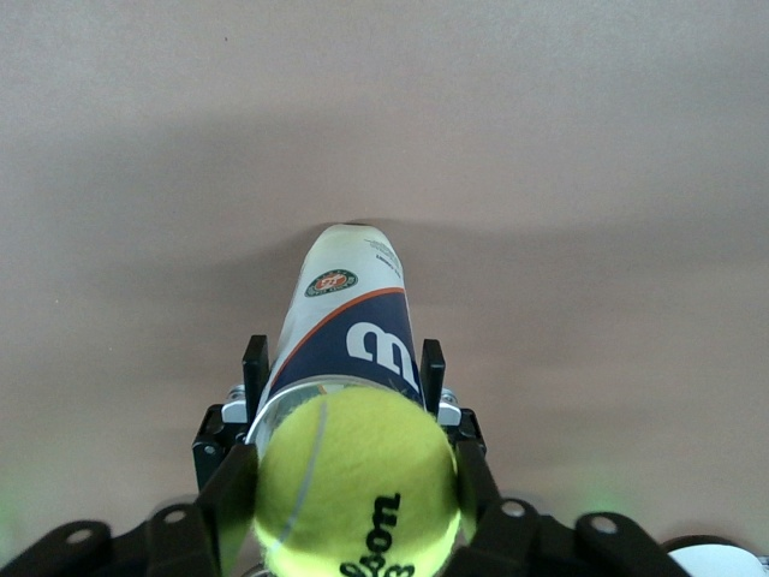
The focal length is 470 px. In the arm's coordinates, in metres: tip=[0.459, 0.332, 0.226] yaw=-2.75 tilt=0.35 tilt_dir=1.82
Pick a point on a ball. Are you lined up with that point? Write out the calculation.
Ball: at (359, 481)
Where the gripper would land: (384, 241)
Error right in the image ~ 0.005 m, after correcting for the viewing angle (in raw pixels, the point is left of the landing spot)
Error up in the image ~ 0.024 m, after correcting for the viewing angle (in raw pixels, the point is below the landing spot)
Image right, in the arm's axes = (cos(yaw), sin(yaw)) = (cos(-2.75), sin(-2.75)) = (-0.924, -0.382)
Image up, in the arm's axes = (-sin(yaw), cos(yaw)) = (0.382, -0.924)
Move = error right * image right + error up * image up = 0.005 * (-0.924, -0.382) + 0.024 * (0.382, -0.924) = (0.005, -0.024) m
Target = tip + move = (0.459, 0.332) + (0.005, -0.024) = (0.464, 0.308) m
Length of the move = sqrt(0.005**2 + (-0.024)**2) = 0.025 m
Lined up (within 0.02 m)? 0.025 >= 0.02, so no
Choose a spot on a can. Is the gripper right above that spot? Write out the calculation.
Can: at (349, 311)
Where the gripper would land: (384, 241)
Error right in the image ~ -0.008 m
Error up in the image ~ 0.026 m, after correcting for the viewing angle (in raw pixels, the point is below the landing spot)
Image right, in the arm's axes = (cos(yaw), sin(yaw)) = (cos(-2.75), sin(-2.75)) = (-0.924, -0.382)
Image up, in the arm's axes = (-sin(yaw), cos(yaw)) = (0.382, -0.924)
Move = error right * image right + error up * image up = -0.008 * (-0.924, -0.382) + 0.026 * (0.382, -0.924) = (0.017, -0.021) m
Target = tip + move = (0.459, 0.332) + (0.017, -0.021) = (0.476, 0.311) m
Length of the move = sqrt(0.017**2 + (-0.021)**2) = 0.027 m
Lined up (within 0.02 m)? 0.027 >= 0.02, so no
